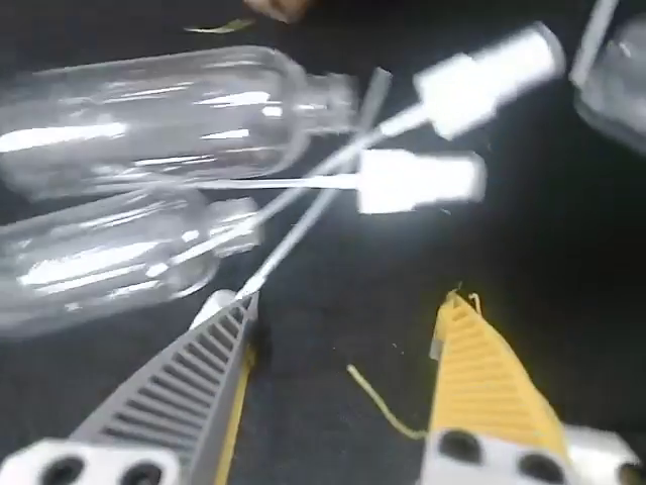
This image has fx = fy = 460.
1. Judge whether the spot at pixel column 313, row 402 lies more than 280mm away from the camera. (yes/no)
No
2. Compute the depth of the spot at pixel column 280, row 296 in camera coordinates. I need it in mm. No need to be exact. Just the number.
206
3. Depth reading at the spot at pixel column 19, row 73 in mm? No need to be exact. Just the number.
186
